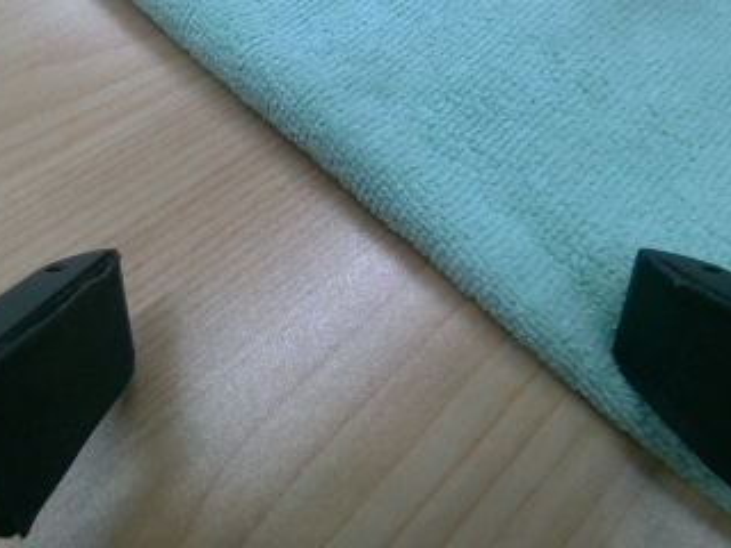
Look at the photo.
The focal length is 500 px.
Prompt: The spot at pixel (327, 163): more than 20 cm from the lens or not? (Y/N)
Response: N

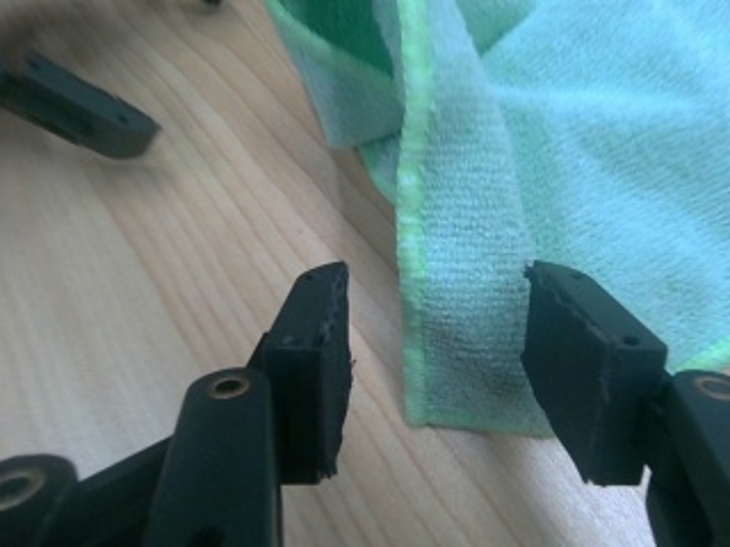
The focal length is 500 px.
Prompt: The spot at pixel (211, 356): more than 9.2 cm from the lens or not? (Y/N)
Response: Y

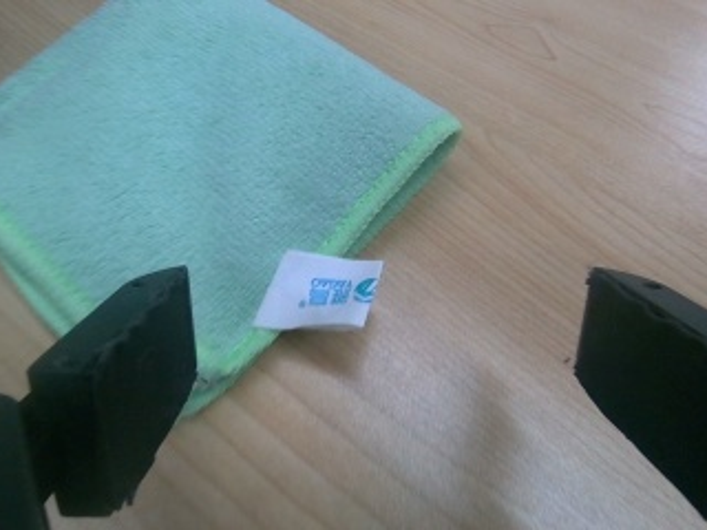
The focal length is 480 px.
Prompt: The spot at pixel (312, 299): more than 8.2 cm from the lens or not? (Y/N)
Response: Y

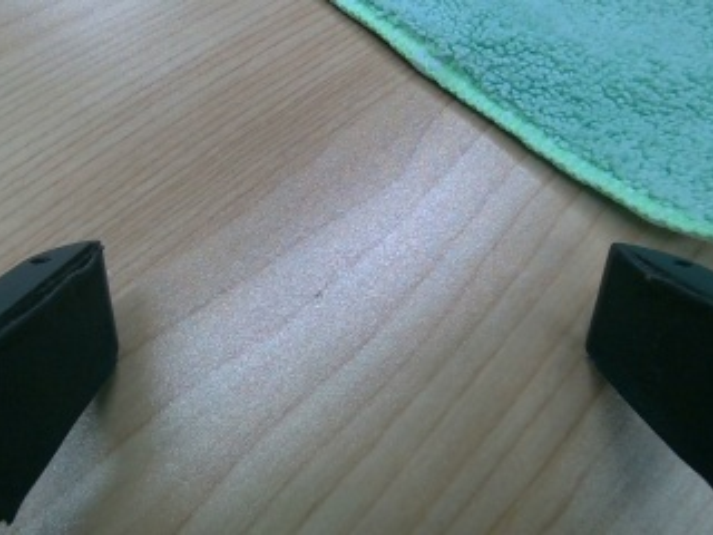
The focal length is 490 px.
Prompt: The spot at pixel (212, 248): more than 19 cm from the lens or not? (Y/N)
Response: N

